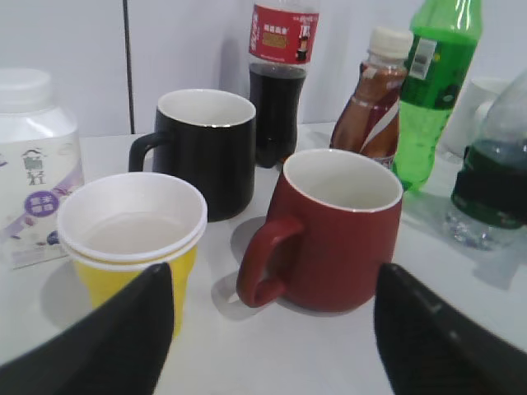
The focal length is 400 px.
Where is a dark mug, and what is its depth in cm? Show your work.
Pixel: (203, 139)
Edges: (155, 116), (254, 175)
Apparent size = √((254 − 155)² + (175 − 116)²) = 115 px
Physical size ≈ 9.4 cm
Depth = focal length × physical size ÷ apparent size = 400 × 9.4 ÷ 115 = 32.7 cm
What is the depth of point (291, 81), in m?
0.39
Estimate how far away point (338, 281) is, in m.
0.25
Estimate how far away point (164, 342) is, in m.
0.10
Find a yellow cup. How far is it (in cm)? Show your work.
Pixel: (107, 265)
Edges: (58, 227), (194, 261)
Apparent size = √((194 − 58)² + (261 − 227)²) = 140 px
Physical size ≈ 6.6 cm
Depth = focal length × physical size ÷ apparent size = 400 × 6.6 ÷ 140 = 18.9 cm
